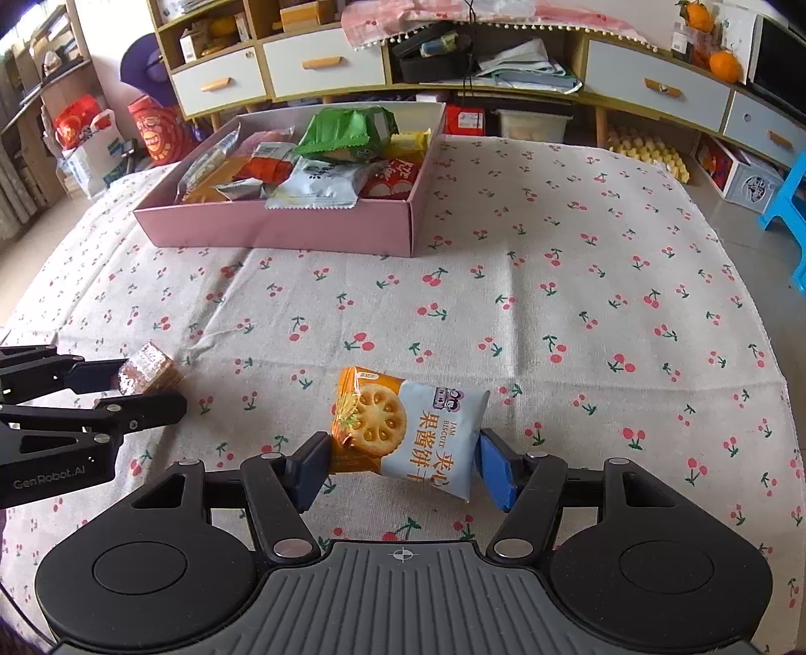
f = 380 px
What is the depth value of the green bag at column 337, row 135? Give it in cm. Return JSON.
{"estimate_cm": 22}

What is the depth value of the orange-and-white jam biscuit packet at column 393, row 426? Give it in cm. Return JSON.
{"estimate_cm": 13}

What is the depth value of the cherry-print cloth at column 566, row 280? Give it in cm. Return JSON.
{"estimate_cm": 22}

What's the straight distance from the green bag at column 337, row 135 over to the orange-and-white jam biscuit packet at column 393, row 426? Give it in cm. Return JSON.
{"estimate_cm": 19}

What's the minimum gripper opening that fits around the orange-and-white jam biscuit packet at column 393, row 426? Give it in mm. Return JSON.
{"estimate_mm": 36}

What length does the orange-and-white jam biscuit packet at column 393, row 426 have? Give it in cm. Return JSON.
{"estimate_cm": 5}

